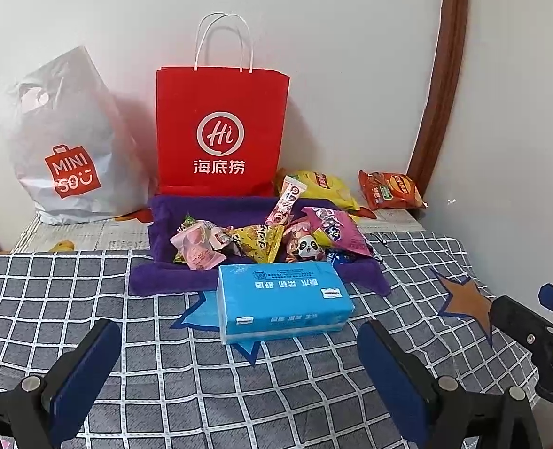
the spot at pixel 27,136 or the spot at pixel 146,218 nearer to camera -> Checking the spot at pixel 27,136 against the spot at pixel 146,218, the one with less depth is the spot at pixel 27,136.
So how far away from us is the spot at pixel 208,424 in this picture? [cm] -> The spot at pixel 208,424 has a depth from the camera of 22.5cm.
Tell me the distance between the camera and the spot at pixel 175,25. [cm] -> The spot at pixel 175,25 lies at roughly 43.6cm from the camera.
Tell me how much more distant the spot at pixel 74,213 is than the spot at pixel 9,133. [cm] -> From the viewpoint, the spot at pixel 74,213 is farther than the spot at pixel 9,133 by approximately 13.1cm.
distance camera the spot at pixel 262,251
[cm] -> The spot at pixel 262,251 lies at roughly 42.9cm from the camera.
